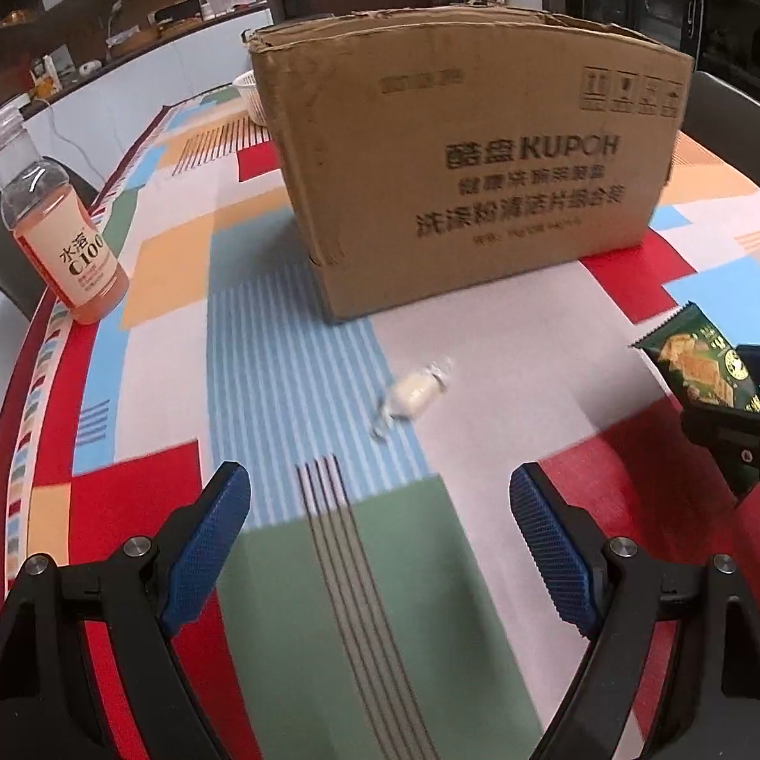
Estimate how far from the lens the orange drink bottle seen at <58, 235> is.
Roughly 20.9 cm.
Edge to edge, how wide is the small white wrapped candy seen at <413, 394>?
Roughly 2.0 cm.
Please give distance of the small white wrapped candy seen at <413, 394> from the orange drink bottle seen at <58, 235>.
Roughly 27.8 cm.
